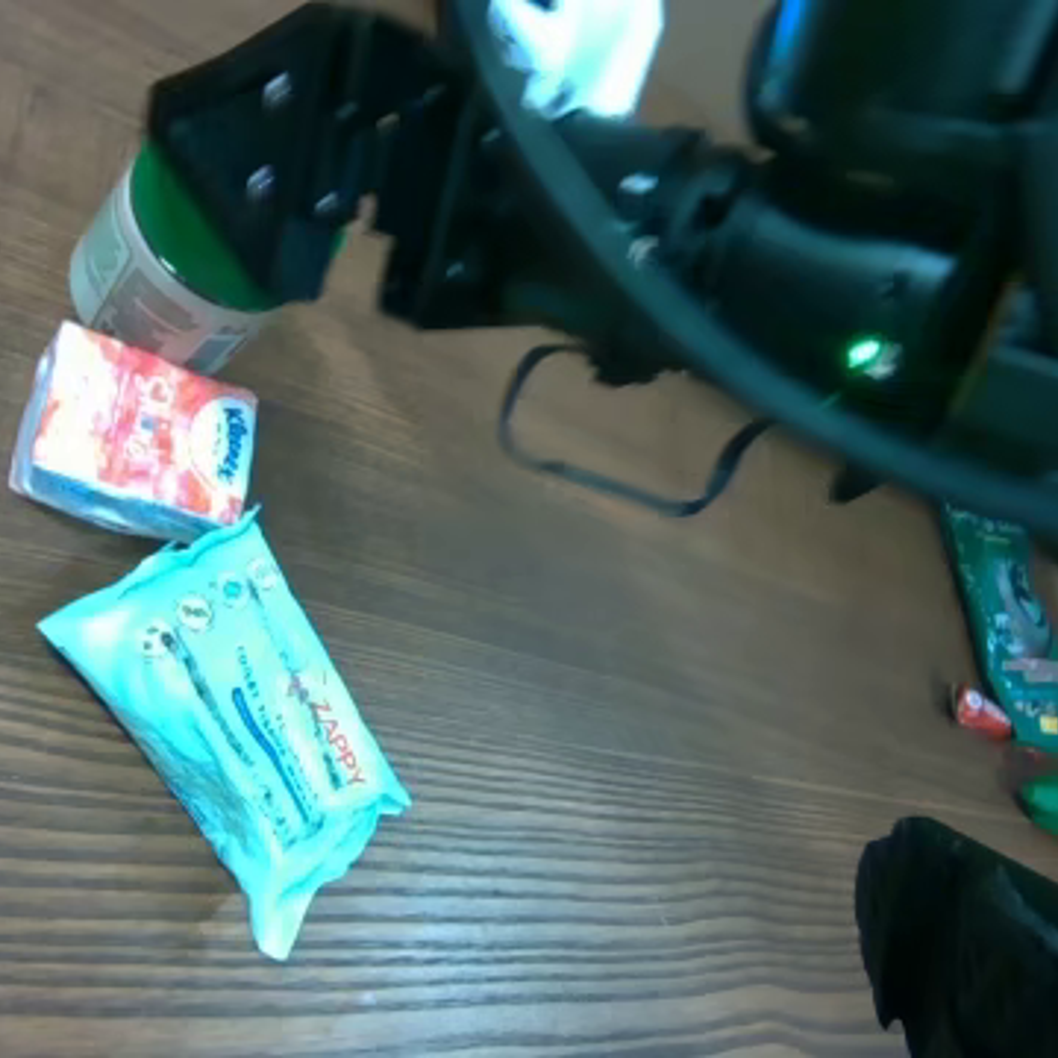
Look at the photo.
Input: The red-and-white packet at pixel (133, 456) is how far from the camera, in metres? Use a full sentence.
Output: Measured from the camera, the red-and-white packet at pixel (133, 456) is 0.302 metres away.
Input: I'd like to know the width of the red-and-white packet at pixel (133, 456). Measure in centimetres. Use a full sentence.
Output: The span of the red-and-white packet at pixel (133, 456) from edge to edge is 7.2 centimetres.
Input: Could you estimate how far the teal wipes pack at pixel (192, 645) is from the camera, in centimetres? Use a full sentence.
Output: From the lens, the teal wipes pack at pixel (192, 645) is about 29.2 centimetres away.
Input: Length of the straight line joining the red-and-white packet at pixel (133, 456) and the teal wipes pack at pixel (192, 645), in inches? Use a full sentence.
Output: As the crow flies, the red-and-white packet at pixel (133, 456) to the teal wipes pack at pixel (192, 645) is 2.5 inches.
